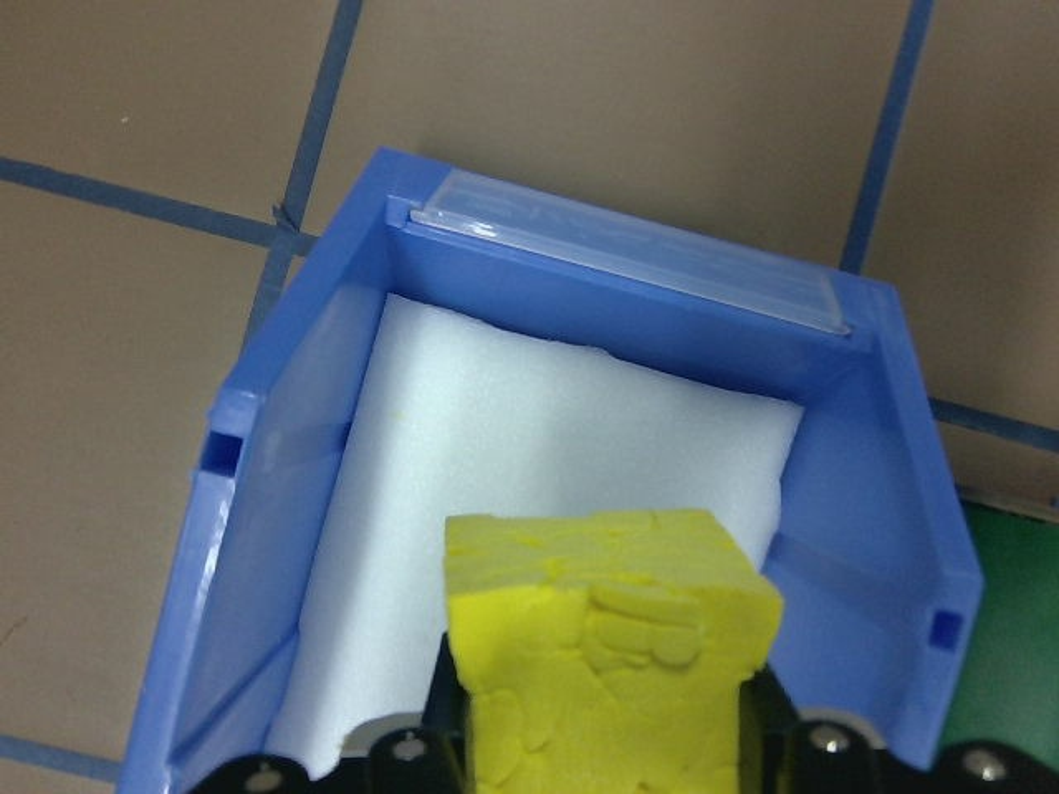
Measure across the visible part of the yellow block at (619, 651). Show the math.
Physical size ≈ 5.5 cm
Edge pixels: (450, 651), (768, 651)
Size in pixels = 768 - 450 = 318 px
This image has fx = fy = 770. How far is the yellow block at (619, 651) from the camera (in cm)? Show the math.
Depth = focal length * physical size / size in pixels = 770 * 5.5 / 318 = 13.3 cm
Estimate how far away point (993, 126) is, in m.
0.331
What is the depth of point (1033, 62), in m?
0.331
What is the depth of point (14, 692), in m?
0.324
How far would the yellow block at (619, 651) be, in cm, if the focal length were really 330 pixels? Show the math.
Depth = focal length * physical size / size in pixels = 330 * 5.5 / 318 = 5.7 cm
